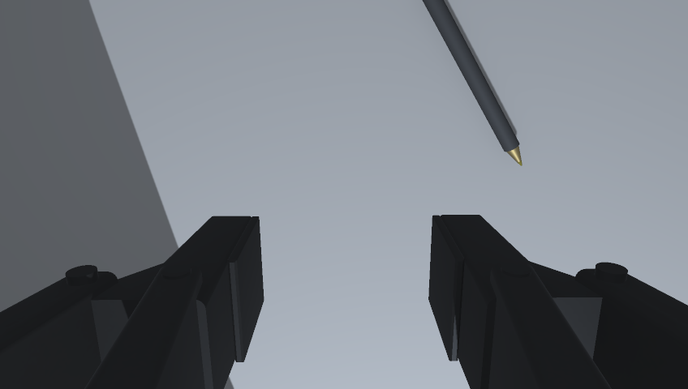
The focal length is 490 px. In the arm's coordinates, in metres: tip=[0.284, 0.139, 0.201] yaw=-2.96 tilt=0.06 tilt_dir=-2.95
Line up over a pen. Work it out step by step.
Pen: pixel (474, 77)
Where the gripper would land: (331, 157)
Offset right in the image: about 0.063 m
Offset up in the image: about 0.036 m
Image right, in the arm's axes = (cos(yaw), sin(yaw)) = (cos(-2.96), sin(-2.96)) = (-0.984, -0.181)
Image up, in the arm's axes = (-sin(yaw), cos(yaw)) = (0.181, -0.984)
Move = offset right * image right + offset up * image up = 0.063 * (-0.984, -0.181) + 0.036 * (0.181, -0.984) = (-0.055, -0.047) m
New position = tip + move = (0.284, 0.139) + (-0.055, -0.047) = (0.229, 0.092) m
Distance to move = sqrt((-0.055)^2 + (-0.047)^2) = 0.072 m
Lined up already (within 0.02 m)? 0.072 >= 0.02, so no
